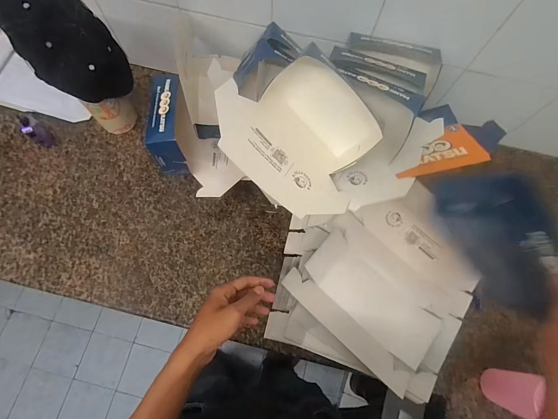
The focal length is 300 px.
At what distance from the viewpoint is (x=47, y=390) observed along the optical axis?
131.4 cm

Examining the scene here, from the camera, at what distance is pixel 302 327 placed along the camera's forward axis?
567 millimetres

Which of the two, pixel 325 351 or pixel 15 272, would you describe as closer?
pixel 325 351

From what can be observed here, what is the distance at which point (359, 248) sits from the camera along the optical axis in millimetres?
626

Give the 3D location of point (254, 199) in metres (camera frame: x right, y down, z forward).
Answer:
(-0.058, -0.025, 0.705)

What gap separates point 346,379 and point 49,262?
1195 mm

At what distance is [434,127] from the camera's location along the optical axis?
59.4cm

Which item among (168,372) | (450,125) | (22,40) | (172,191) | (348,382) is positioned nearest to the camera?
(168,372)

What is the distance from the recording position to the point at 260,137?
477 mm

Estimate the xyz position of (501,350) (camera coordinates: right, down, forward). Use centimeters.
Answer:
(46.2, 29.3, 61.9)

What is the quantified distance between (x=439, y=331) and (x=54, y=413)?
64.02 inches

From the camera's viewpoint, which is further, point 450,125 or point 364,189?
point 450,125

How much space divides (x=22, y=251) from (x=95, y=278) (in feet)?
0.575

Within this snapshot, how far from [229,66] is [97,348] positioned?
4.553 ft

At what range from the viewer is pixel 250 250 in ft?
2.196

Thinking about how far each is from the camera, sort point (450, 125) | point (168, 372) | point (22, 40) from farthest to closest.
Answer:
point (450, 125) → point (22, 40) → point (168, 372)

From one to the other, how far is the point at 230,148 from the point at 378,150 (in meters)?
0.300

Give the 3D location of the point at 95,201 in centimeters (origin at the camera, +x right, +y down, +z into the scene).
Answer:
(-42.6, -2.0, 69.0)

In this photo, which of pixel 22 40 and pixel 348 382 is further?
pixel 348 382

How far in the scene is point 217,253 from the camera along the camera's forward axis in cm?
66.5

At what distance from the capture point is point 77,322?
1.387 m

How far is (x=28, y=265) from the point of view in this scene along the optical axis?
25.24 inches

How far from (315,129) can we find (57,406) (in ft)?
5.367
